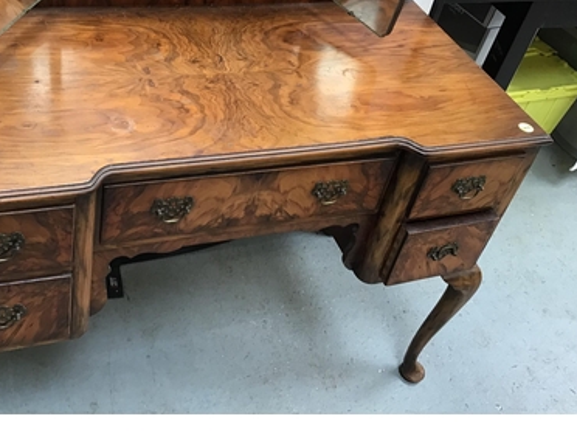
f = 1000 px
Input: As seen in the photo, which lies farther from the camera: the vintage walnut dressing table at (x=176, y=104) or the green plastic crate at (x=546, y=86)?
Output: Of the vintage walnut dressing table at (x=176, y=104) and the green plastic crate at (x=546, y=86), the more distant from the viewpoint is the green plastic crate.
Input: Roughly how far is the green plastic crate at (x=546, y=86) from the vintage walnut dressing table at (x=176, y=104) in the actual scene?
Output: The estimated distance from the vintage walnut dressing table at (x=176, y=104) to the green plastic crate at (x=546, y=86) is 135.4 centimetres.
